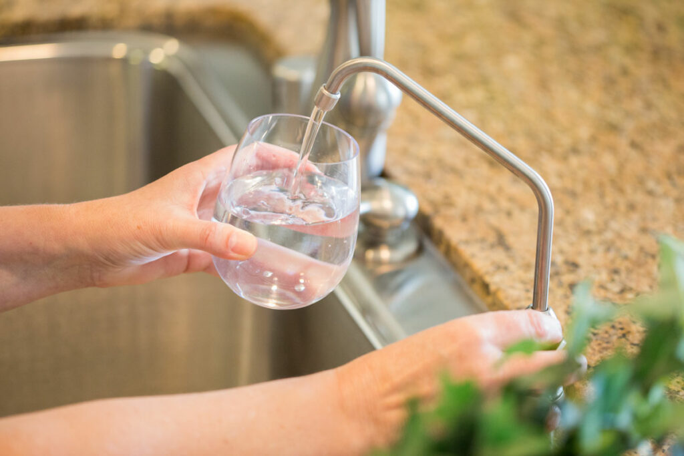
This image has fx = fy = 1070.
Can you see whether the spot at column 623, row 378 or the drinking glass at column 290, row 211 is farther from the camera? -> the drinking glass at column 290, row 211
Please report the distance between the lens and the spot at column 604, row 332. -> 0.725 meters
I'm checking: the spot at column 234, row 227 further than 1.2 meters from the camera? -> nope
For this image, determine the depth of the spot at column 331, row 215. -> 0.616 meters
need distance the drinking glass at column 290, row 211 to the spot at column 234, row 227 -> 0.035 meters
